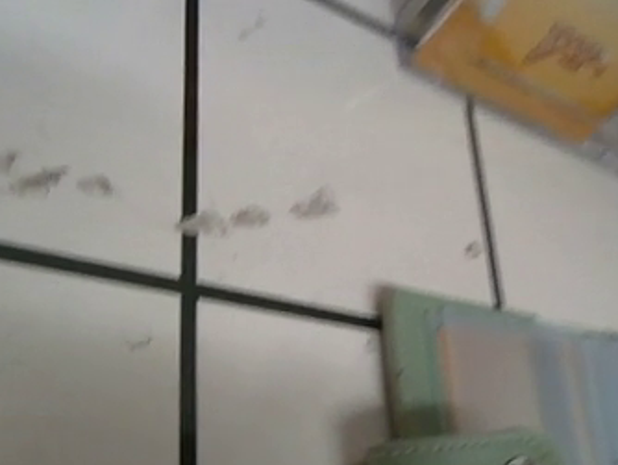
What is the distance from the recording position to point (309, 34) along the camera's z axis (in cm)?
21.3

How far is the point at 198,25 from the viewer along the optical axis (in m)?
0.189

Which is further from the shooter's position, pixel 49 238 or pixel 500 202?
pixel 500 202

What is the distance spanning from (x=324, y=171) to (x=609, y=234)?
132mm

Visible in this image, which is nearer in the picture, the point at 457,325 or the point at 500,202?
the point at 457,325

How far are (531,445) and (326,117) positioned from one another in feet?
0.331

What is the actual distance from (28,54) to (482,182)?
13.7 cm

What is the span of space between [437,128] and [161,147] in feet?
0.321

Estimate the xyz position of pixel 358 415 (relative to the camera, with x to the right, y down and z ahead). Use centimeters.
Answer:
(1.1, 4.2, 16.6)

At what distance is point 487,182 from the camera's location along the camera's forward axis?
0.771ft

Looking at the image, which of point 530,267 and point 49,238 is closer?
point 49,238

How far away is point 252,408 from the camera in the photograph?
15.2 centimetres

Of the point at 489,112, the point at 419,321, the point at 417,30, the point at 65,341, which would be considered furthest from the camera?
the point at 489,112

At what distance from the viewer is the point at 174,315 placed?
15.1cm

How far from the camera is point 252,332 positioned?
0.160 meters

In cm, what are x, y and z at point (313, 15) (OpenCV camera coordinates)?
(0.2, -6.1, 21.7)

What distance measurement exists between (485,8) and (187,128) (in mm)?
103

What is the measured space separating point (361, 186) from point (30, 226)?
0.089 m

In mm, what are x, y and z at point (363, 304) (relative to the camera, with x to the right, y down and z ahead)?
(14, 18, 182)

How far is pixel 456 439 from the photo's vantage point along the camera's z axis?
155mm

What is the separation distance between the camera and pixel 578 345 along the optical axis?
219 mm

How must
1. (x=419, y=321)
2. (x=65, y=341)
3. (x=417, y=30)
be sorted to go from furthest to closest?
(x=417, y=30) > (x=419, y=321) > (x=65, y=341)

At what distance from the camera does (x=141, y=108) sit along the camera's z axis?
168mm
